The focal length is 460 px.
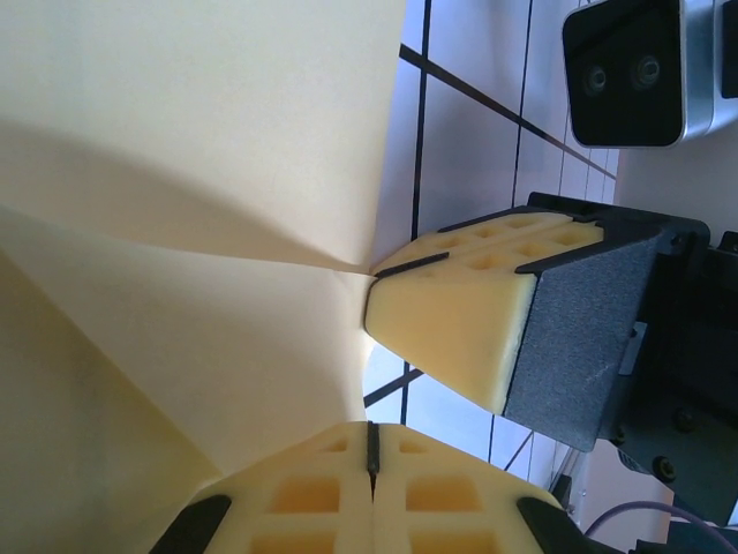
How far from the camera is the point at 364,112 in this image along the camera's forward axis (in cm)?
11.7

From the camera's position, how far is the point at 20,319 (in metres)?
0.060

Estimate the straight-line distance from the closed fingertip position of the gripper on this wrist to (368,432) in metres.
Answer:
0.010

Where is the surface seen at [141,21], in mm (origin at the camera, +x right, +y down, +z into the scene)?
(-34, -39, 68)

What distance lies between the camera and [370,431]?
8.5 centimetres

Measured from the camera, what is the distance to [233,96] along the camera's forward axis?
83mm

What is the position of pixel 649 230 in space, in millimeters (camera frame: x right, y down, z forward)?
(70, -12, 111)

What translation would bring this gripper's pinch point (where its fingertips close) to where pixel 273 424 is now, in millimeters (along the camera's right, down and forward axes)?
(-23, -1, 10)

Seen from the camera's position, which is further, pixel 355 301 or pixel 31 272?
pixel 355 301

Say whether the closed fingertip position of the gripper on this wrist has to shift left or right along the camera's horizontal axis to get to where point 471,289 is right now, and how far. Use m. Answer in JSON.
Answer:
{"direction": "right", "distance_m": 0.022}

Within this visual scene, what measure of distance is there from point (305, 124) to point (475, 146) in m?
0.099

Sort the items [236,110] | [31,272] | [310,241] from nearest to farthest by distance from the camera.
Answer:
1. [31,272]
2. [236,110]
3. [310,241]

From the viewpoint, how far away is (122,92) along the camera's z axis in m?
0.067

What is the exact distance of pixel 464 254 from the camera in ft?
0.395

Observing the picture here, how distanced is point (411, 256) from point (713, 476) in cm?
9.1

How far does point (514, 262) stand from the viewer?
0.109m

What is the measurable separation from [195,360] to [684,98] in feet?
0.433

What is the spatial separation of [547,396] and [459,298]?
0.035 m

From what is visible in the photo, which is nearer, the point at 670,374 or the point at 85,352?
the point at 85,352

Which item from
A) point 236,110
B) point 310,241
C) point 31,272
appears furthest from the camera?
point 310,241

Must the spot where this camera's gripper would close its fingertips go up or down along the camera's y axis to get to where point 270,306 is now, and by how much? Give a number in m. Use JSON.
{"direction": "up", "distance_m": 0.028}

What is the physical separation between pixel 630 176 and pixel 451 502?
12.9cm

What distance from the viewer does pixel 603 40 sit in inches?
5.11

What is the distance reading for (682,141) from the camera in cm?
12.0

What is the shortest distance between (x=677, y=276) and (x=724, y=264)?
0.010m

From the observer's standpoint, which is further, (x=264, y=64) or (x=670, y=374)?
(x=670, y=374)

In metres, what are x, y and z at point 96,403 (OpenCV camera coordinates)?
(-0.042, 0.019, 0.070)
